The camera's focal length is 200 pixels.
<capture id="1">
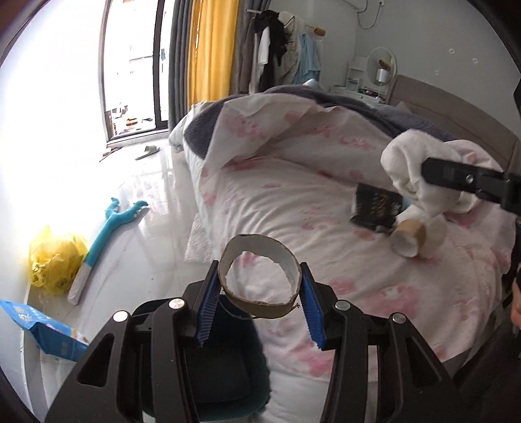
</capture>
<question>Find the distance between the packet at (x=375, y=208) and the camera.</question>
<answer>approx. 9.3 inches</answer>
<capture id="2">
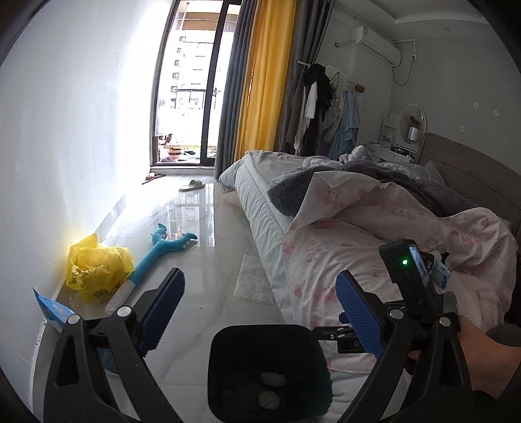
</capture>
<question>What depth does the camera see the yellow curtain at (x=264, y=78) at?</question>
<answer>approx. 63.8 inches</answer>
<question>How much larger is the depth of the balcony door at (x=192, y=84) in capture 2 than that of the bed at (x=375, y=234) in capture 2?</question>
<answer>approx. 57.7 inches</answer>
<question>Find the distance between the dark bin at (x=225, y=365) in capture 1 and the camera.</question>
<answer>approx. 16.4 inches</answer>
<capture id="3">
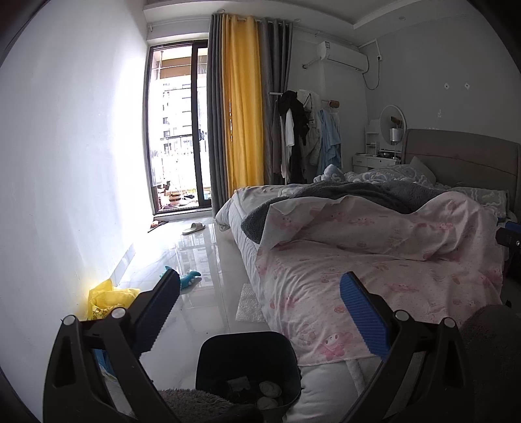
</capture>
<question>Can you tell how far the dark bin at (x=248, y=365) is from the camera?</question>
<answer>approx. 18.7 inches</answer>
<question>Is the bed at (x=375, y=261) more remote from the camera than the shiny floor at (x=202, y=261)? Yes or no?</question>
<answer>no</answer>
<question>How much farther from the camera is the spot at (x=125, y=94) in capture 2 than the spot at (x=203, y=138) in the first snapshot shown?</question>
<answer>25.4 inches</answer>
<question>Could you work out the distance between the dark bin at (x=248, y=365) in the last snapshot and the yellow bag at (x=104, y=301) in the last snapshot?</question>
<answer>approx. 27.6 inches</answer>
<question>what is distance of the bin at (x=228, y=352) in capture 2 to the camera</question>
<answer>approx. 14.9 inches</answer>
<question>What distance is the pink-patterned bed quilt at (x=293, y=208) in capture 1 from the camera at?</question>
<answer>approx. 10.8 inches</answer>
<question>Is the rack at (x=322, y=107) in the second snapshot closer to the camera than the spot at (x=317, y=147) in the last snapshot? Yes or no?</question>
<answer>yes</answer>
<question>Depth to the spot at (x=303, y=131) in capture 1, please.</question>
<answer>approx. 14.2 inches</answer>
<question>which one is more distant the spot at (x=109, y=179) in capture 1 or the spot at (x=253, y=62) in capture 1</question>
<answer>the spot at (x=253, y=62) in capture 1</answer>
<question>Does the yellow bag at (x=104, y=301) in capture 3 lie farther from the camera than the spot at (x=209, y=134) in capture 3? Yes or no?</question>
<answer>no</answer>
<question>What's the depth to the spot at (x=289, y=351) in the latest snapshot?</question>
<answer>approx. 16.0 inches</answer>
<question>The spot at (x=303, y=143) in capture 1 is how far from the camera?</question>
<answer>approx. 14.2 inches</answer>
